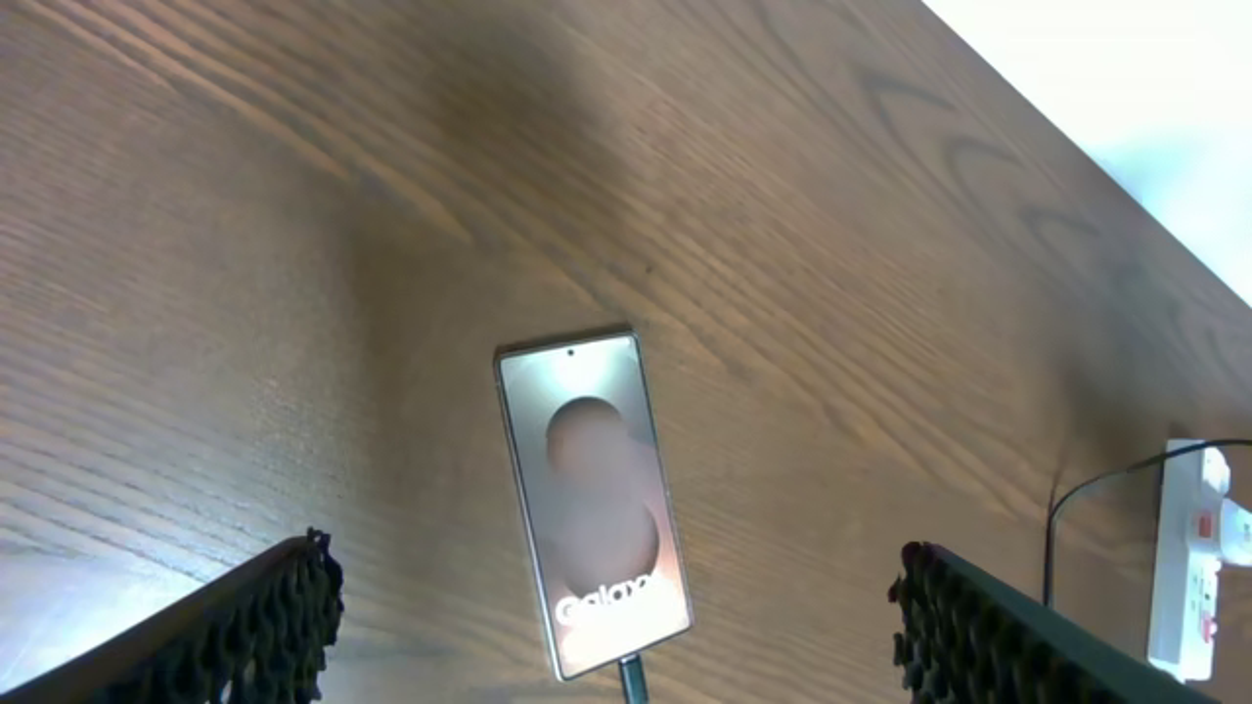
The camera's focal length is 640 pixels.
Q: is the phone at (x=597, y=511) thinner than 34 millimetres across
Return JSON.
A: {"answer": false}
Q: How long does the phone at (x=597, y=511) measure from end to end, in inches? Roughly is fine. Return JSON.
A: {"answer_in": 6}
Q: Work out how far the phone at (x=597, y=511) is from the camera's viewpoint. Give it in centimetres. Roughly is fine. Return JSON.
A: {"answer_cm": 32}
